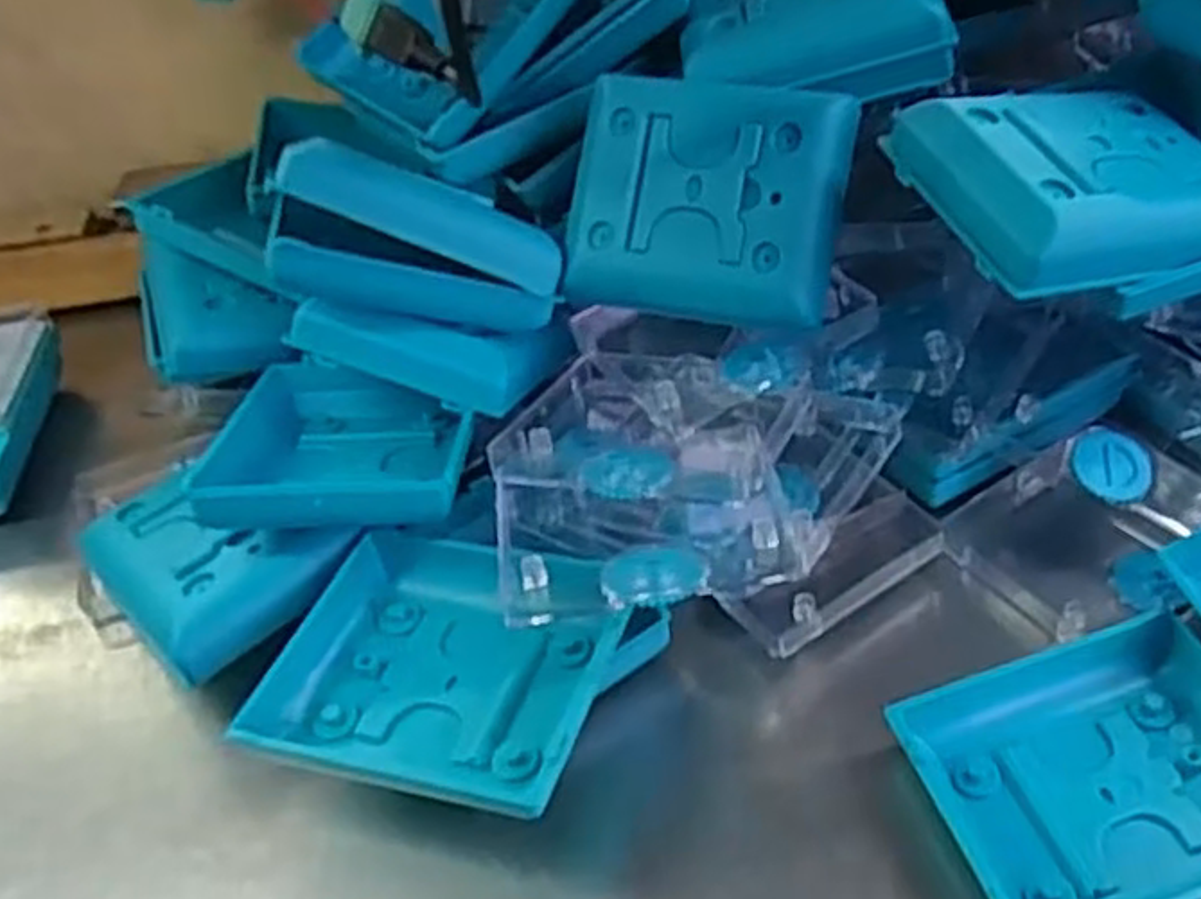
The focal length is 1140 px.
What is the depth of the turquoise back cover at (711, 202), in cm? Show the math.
Edges: (574, 183), (839, 218)
True size ≈ 10.5 cm
Size in pixels = √((839 - 574)² + (218 - 183)²) = 267 px
Distance = focal length × true size / size in pixels = 1140 × 10.5 / 267 = 44.8 cm
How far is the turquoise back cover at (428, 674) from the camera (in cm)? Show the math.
Edges: (300, 624), (573, 752)
True size ≈ 10.5 cm
Size in pixels = √((573 - 300)² + (752 - 624)²) = 302 px
Distance = focal length × true size / size in pixels = 1140 × 10.5 / 302 = 39.6 cm
